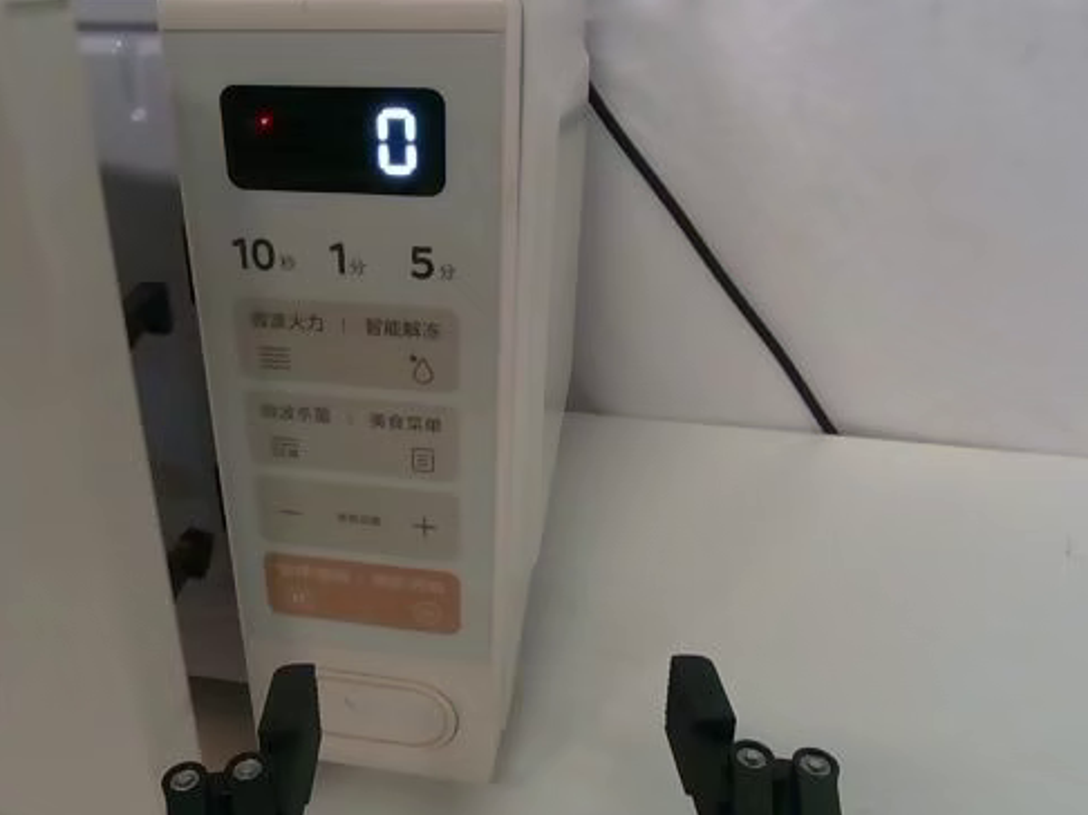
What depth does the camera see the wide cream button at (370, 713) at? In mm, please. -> 280
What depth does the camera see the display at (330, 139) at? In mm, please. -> 200
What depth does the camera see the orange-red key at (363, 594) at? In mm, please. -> 258
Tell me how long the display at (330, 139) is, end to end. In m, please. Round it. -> 0.05
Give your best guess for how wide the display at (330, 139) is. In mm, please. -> 23
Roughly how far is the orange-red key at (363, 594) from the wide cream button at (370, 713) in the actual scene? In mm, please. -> 48
